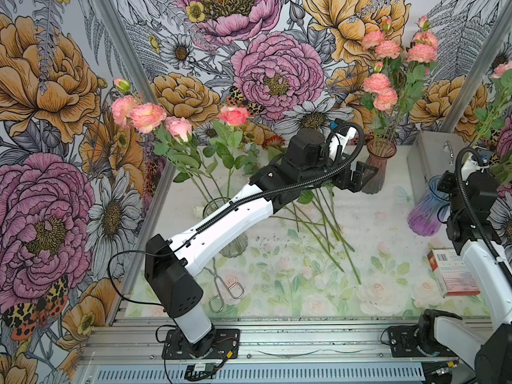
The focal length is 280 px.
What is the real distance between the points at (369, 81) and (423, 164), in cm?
39.2
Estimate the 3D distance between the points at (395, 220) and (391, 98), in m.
0.442
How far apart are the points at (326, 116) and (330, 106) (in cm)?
4.7
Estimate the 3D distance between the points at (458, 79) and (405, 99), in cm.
34.9
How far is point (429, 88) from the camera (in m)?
1.062
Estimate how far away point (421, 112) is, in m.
1.148
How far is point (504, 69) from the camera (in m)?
0.632
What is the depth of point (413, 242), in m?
0.953
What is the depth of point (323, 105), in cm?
111.3
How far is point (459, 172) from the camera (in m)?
0.532
